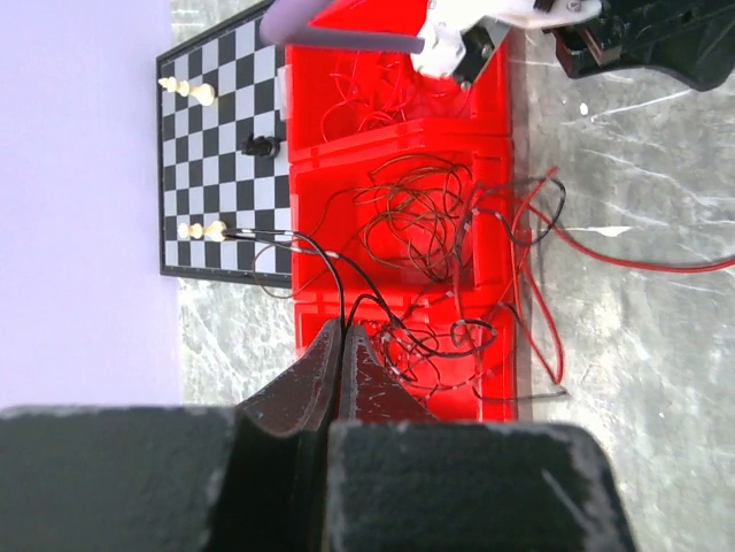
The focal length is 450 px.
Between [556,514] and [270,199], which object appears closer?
[556,514]

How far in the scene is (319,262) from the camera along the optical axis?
40.5 cm

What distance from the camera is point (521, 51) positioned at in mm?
339

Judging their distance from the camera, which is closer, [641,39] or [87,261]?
[641,39]

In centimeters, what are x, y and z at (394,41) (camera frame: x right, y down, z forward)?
(1.2, -10.3, 19.5)

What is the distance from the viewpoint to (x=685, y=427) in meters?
0.29

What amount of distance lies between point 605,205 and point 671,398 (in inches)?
5.30

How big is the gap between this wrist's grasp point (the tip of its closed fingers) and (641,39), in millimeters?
184

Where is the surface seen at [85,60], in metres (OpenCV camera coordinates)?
(-0.367, -0.286, 0.581)

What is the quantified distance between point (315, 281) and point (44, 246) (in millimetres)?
393

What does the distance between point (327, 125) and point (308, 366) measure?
0.35 metres

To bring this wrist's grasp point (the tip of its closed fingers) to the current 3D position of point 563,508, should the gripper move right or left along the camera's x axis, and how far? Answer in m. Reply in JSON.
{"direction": "right", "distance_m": 0.019}

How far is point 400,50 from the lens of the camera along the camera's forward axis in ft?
0.66

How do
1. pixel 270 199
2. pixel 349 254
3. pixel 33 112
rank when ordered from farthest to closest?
pixel 33 112
pixel 270 199
pixel 349 254

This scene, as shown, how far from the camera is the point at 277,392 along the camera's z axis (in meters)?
0.09

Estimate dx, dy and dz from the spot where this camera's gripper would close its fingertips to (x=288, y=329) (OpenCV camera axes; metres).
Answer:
(-0.084, 0.041, 0.375)

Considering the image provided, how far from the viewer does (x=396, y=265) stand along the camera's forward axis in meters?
0.41

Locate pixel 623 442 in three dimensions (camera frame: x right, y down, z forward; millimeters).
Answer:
(179, 114, 310)

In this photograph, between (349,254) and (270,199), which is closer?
(349,254)

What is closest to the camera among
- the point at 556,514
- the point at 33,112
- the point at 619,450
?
the point at 556,514

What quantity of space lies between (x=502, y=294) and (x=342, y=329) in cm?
21.5

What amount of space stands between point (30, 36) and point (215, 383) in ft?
1.60

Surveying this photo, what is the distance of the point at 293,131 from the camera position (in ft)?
1.27

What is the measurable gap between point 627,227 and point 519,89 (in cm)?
13.1

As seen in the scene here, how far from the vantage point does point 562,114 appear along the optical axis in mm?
323

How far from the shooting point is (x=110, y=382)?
62.4 cm

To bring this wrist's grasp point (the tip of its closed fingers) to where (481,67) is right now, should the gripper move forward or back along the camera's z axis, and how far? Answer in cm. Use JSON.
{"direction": "forward", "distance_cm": 7.1}
